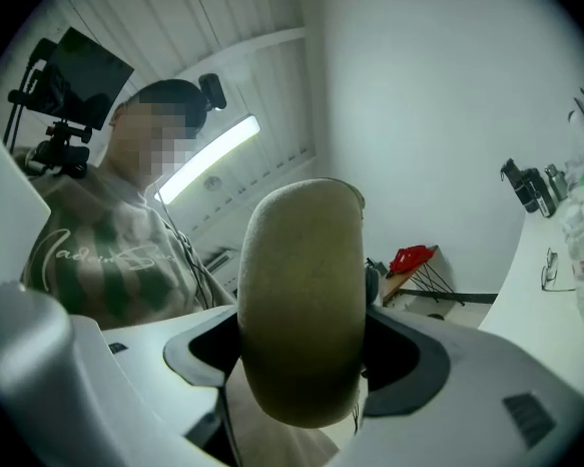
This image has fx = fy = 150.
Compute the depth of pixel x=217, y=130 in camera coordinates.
1.3 m, roughly.
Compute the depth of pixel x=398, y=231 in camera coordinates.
1.6 m, roughly.
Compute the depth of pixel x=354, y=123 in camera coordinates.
1.2 m, roughly.
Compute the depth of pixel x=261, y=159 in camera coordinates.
2.0 m, roughly.
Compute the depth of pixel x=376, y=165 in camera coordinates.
1.3 m, roughly.
